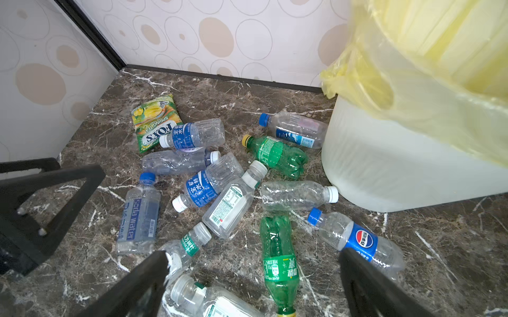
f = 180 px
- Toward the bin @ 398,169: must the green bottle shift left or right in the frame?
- right
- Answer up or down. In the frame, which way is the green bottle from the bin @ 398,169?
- down
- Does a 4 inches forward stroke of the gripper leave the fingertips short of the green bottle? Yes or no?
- yes
